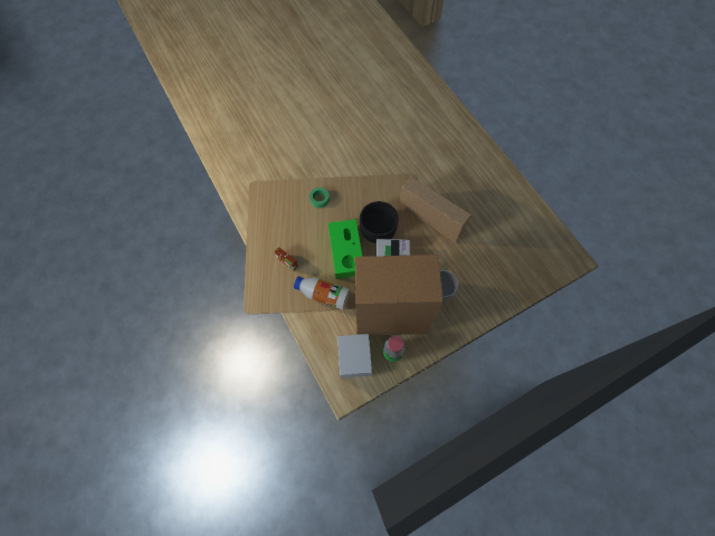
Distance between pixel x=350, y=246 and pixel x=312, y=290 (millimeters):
140
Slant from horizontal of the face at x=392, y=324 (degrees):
90
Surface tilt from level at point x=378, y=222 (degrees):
0
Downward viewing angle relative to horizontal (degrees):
67
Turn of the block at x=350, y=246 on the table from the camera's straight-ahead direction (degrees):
8
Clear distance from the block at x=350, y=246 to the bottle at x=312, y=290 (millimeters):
22
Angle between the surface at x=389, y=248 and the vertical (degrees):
90
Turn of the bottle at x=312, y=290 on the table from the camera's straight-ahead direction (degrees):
69
